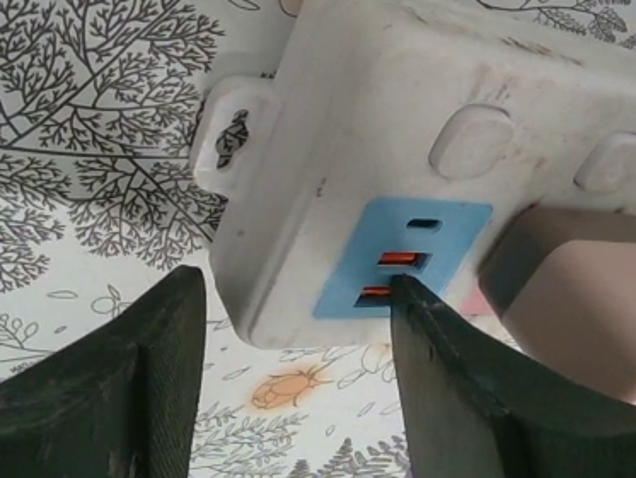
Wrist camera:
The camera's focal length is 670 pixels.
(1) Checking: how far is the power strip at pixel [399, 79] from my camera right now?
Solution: 107 millimetres
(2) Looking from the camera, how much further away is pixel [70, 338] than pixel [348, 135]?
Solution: 55 millimetres
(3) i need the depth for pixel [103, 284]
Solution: 159 millimetres
